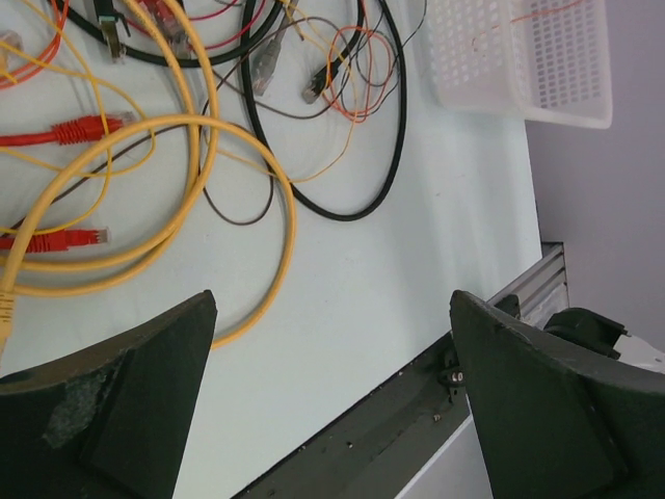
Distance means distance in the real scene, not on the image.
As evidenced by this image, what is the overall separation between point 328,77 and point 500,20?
0.544ft

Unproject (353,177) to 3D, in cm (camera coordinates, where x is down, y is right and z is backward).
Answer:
(-7.1, 1.7, -38.5)

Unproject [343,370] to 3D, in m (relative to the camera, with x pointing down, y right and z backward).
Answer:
(0.110, 0.007, -0.377)

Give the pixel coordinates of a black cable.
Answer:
(396, 160)

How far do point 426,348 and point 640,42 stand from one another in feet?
1.746

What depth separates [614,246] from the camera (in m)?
0.665

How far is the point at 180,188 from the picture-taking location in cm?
27.6

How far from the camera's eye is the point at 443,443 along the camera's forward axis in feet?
1.563

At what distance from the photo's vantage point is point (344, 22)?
0.374 m

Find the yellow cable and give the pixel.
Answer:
[197, 135]

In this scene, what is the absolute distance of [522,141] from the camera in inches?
24.64

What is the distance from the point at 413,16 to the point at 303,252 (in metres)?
0.298

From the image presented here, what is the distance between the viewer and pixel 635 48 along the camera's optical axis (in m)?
0.574

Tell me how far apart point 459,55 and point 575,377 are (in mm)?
425

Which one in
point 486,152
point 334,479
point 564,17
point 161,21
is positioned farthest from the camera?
point 564,17

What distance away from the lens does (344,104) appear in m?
0.375

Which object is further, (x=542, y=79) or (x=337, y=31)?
(x=542, y=79)

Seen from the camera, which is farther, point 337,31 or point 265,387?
point 337,31

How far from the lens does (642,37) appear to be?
22.26 inches
